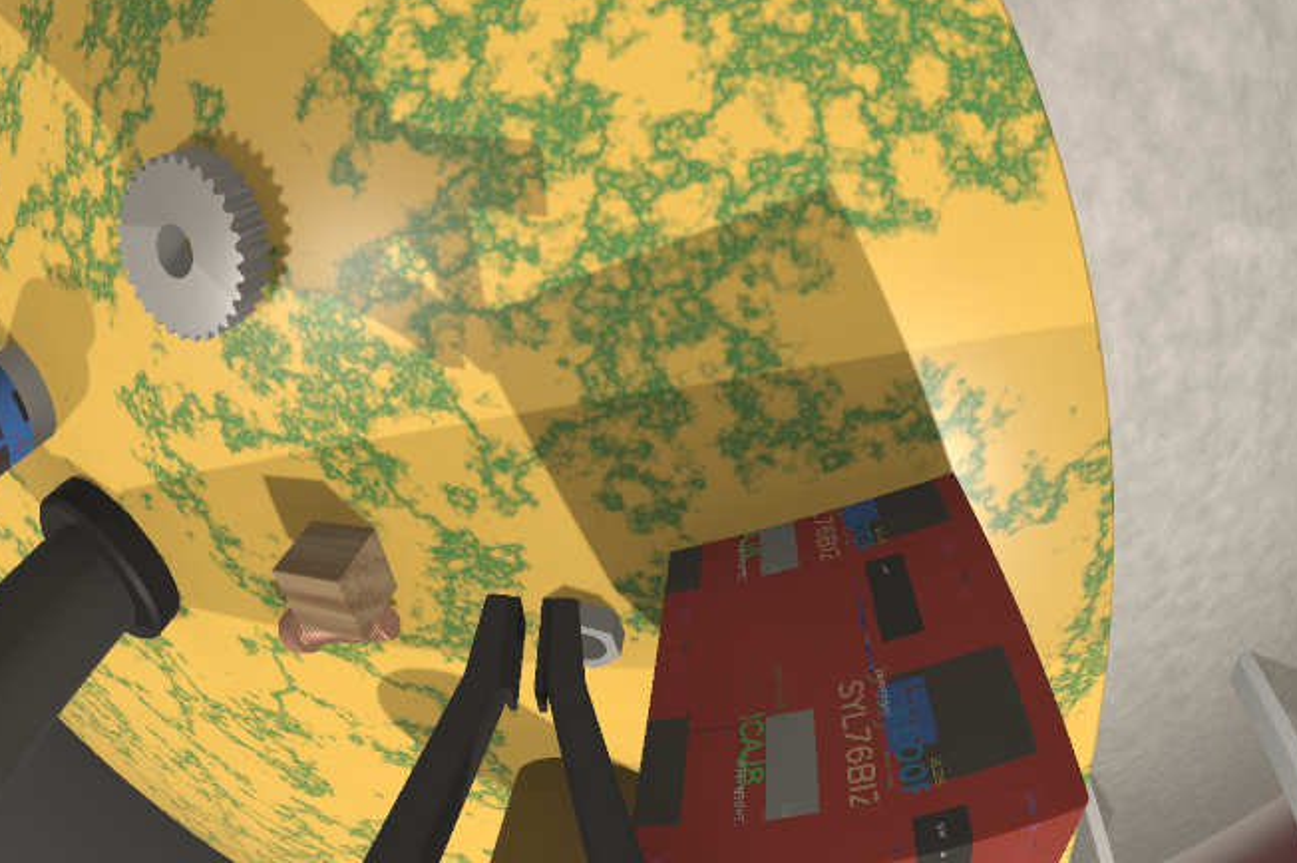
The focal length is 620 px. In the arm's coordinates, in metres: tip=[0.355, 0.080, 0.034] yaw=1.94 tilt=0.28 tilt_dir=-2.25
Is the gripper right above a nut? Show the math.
Nut: pixel (603, 629)
Going straight down, the gripper lands at: (582, 470)
Offset right in the picture ≈ 0.008 m
Offset up in the picture ≈ -0.051 m
Picture right, in the arm's axes = (cos(yaw), sin(yaw)) = (cos(1.94), sin(1.94)) = (-0.361, 0.933)
Picture up, in the arm's axes = (-sin(yaw), cos(yaw)) = (-0.933, -0.361)
Move = offset right · picture right + offset up · picture up = 0.008 · (-0.361, 0.933) + (-0.051) · (-0.933, -0.361) = (0.045, 0.026) m
Target = tip + move = (0.355, 0.080) + (0.045, 0.026) = (0.400, 0.106) m
Distance to move = √(0.045² + 0.026²) = 0.052 m
Lined up (within 0.02 m)? 0.052 ≥ 0.02, so no
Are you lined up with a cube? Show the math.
Cube: pixel (337, 579)
Going straight down, the gripper lands at: (582, 470)
Offset right in the picture ≈ -0.070 m
Offset up in the picture ≈ -0.033 m
Picture right, in the arm's axes = (cos(yaw), sin(yaw)) = (cos(1.94), sin(1.94)) = (-0.361, 0.933)
Picture up, in the arm's axes = (-sin(yaw), cos(yaw)) = (-0.933, -0.361)
Move = offset right · picture right + offset up · picture up = -0.070 · (-0.361, 0.933) + (-0.033) · (-0.933, -0.361) = (0.056, -0.053) m
Target = tip + move = (0.355, 0.080) + (0.056, -0.053) = (0.411, 0.027) m
Distance to move = √(0.056² + (-0.053)²) = 0.077 m
Lined up (within 0.02 m)? 0.077 ≥ 0.02, so no
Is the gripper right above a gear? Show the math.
Gear: pixel (213, 233)
Going straight down, the gripper lands at: (582, 470)
Offset right in the picture ≈ -0.096 m
Offset up in the picture ≈ 0.066 m
Picture right, in the arm's axes = (cos(yaw), sin(yaw)) = (cos(1.94), sin(1.94)) = (-0.361, 0.933)
Picture up, in the arm's axes = (-sin(yaw), cos(yaw)) = (-0.933, -0.361)
Move = offset right · picture right + offset up · picture up = -0.096 · (-0.361, 0.933) + 0.066 · (-0.933, -0.361) = (-0.027, -0.113) m
Target = tip + move = (0.355, 0.080) + (-0.027, -0.113) = (0.328, -0.033) m
Distance to move = √((-0.027)² + (-0.113)²) = 0.116 m
Lined up (within 0.02 m)? 0.116 ≥ 0.02, so no
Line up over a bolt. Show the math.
Bolt: pixel (311, 639)
Going straight down, the gripper lands at: (582, 470)
Offset right in the picture ≈ -0.101 m
Offset up in the picture ≈ -0.084 m
Picture right, in the arm's axes = (cos(yaw), sin(yaw)) = (cos(1.94), sin(1.94)) = (-0.361, 0.933)
Picture up, in the arm's axes = (-sin(yaw), cos(yaw)) = (-0.933, -0.361)
Move = offset right · picture right + offset up · picture up = -0.101 · (-0.361, 0.933) + (-0.084) · (-0.933, -0.361) = (0.115, -0.064) m
Target = tip + move = (0.355, 0.080) + (0.115, -0.064) = (0.470, 0.016) m
Distance to move = √(0.115² + (-0.064)²) = 0.132 m
Lined up before the move (within 0.02 m)? 0.132 ≥ 0.02, so no
